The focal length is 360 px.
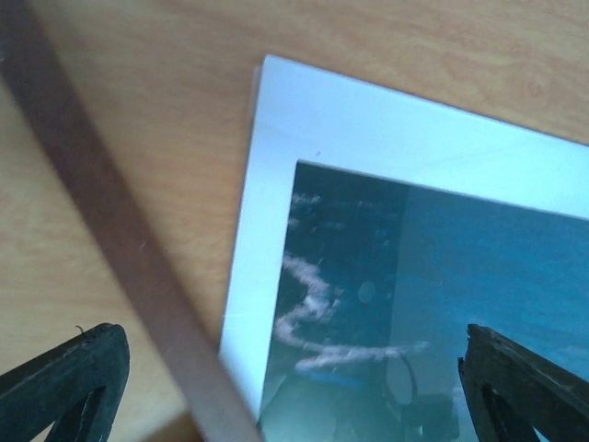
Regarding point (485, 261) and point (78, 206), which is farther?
point (485, 261)

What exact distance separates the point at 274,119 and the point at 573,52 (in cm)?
22.6

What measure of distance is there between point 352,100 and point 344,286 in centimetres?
10.5

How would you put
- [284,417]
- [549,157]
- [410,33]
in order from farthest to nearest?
[549,157]
[410,33]
[284,417]

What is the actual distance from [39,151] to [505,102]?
0.270 metres

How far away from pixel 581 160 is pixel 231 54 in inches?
9.85

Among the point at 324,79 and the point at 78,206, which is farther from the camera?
the point at 324,79

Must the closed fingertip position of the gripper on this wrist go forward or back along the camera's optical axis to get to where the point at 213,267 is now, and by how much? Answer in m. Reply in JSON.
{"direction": "forward", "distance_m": 0.087}

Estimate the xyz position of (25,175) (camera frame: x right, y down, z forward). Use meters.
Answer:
(-0.119, -0.019, 0.159)

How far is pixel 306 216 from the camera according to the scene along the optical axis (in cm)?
19.6

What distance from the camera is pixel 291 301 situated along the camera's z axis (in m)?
0.193

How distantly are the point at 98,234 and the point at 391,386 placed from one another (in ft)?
0.590

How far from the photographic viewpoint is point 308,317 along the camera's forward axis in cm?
19.6

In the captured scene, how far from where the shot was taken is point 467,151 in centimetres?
22.6

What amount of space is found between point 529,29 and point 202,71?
0.724ft

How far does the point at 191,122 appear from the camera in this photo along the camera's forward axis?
0.179m

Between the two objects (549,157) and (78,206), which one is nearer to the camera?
(78,206)

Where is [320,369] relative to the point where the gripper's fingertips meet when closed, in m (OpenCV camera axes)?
(0.015, 0.050, 0.103)

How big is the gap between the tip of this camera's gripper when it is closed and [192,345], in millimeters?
102

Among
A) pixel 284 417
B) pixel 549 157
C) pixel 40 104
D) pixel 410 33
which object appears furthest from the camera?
pixel 549 157

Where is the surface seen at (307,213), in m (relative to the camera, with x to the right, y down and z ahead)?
(0.009, -0.003, 0.196)

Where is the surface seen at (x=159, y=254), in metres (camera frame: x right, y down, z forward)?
(-0.064, 0.018, 0.175)

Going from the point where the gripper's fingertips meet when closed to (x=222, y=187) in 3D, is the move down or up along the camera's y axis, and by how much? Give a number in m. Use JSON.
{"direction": "up", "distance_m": 0.050}

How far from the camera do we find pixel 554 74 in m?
0.247

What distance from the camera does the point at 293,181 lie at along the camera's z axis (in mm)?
194

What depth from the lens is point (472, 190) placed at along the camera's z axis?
8.93 inches

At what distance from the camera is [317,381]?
0.197 m
